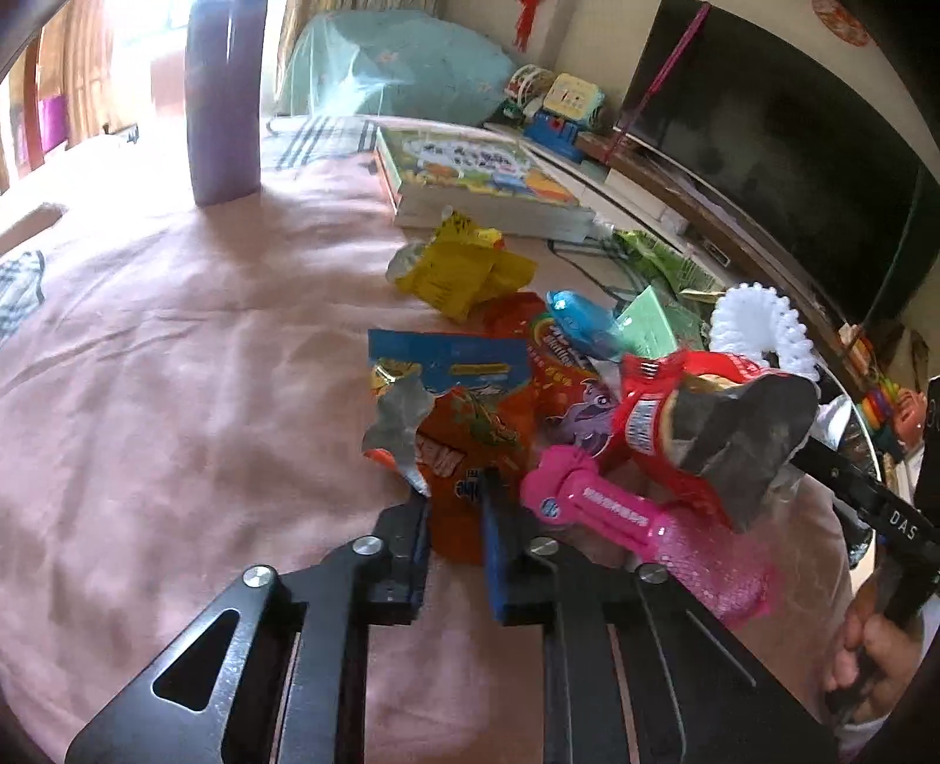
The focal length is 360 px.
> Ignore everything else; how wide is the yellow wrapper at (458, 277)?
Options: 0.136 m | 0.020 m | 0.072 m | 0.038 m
0.038 m
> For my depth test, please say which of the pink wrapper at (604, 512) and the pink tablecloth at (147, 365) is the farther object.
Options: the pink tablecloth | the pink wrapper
the pink tablecloth
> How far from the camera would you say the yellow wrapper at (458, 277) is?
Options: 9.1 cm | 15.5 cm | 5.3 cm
15.5 cm
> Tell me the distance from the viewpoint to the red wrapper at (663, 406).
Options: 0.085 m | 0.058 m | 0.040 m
0.085 m
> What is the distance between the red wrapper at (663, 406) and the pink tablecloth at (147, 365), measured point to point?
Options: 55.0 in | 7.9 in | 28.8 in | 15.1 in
7.9 in
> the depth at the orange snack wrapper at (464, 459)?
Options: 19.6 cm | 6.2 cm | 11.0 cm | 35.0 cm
11.0 cm
